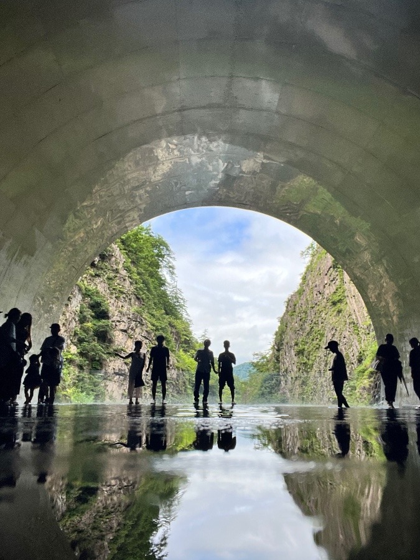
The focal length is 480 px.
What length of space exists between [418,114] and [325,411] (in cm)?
621

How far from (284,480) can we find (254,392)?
2895cm

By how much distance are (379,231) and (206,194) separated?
4748mm

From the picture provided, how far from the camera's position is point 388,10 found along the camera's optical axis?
6344 mm

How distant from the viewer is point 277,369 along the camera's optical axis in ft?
136

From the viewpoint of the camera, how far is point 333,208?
12.0 meters

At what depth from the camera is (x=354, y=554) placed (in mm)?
1223

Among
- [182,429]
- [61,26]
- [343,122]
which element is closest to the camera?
[182,429]

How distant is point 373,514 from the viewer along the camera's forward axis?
1.56m

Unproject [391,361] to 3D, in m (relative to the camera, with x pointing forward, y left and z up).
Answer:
(11.60, -4.36, -1.96)

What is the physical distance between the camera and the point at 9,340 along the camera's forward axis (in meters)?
7.96

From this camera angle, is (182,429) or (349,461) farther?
(182,429)

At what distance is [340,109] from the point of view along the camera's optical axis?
27.8ft

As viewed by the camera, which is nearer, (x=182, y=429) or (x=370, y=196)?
(x=182, y=429)

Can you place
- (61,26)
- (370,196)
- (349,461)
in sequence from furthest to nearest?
(370,196) > (61,26) > (349,461)

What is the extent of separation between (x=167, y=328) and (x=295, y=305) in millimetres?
10576

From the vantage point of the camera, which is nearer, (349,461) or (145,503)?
(145,503)

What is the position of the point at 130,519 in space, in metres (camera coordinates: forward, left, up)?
(1.50, 0.25, -0.74)

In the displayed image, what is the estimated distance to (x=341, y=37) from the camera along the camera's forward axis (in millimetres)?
6984

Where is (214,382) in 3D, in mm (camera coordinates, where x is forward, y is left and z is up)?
(52500, -543, -11156)

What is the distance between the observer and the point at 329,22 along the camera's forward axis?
6.79 m

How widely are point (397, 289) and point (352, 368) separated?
14812 mm

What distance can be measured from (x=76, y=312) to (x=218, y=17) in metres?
19.9
